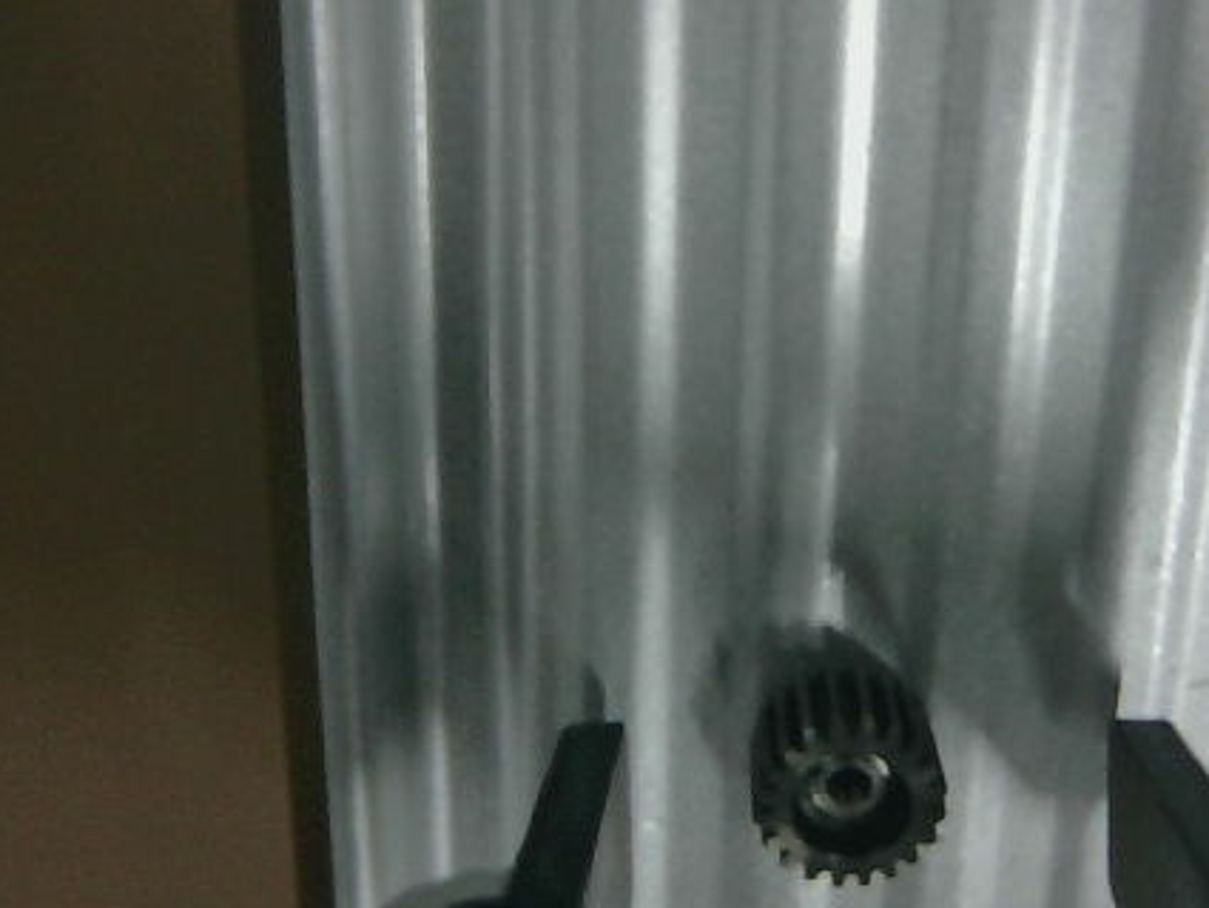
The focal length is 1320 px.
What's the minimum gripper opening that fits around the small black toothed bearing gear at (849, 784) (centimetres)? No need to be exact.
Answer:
Maybe 2 centimetres.
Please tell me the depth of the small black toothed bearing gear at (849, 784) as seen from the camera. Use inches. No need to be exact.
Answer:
Close to 6 inches.
